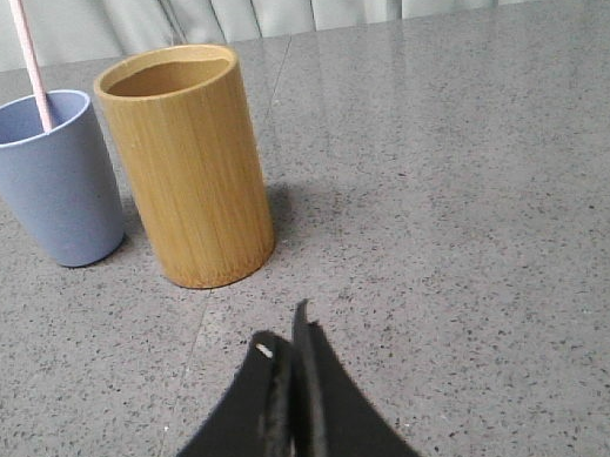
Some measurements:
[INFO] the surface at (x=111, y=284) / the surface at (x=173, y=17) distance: 48.0 centimetres
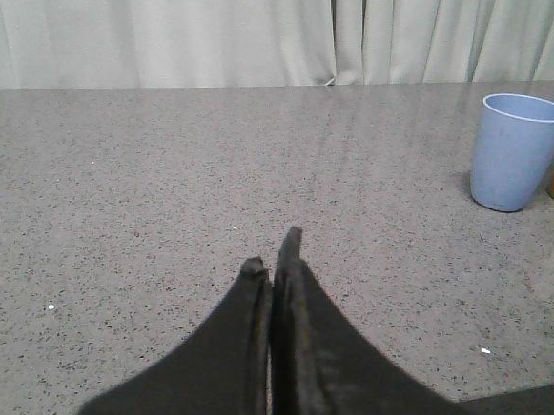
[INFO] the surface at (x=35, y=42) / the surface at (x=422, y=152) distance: 59.9 centimetres
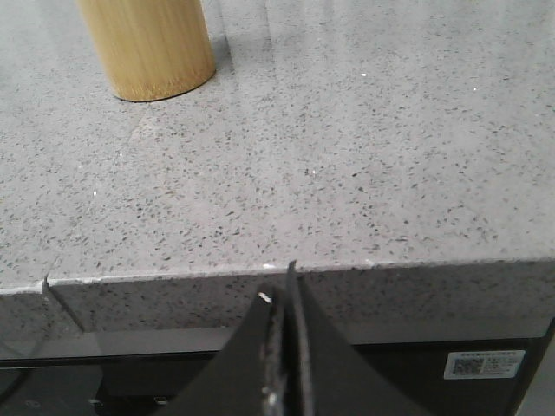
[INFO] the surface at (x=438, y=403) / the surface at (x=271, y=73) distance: 23.2 centimetres
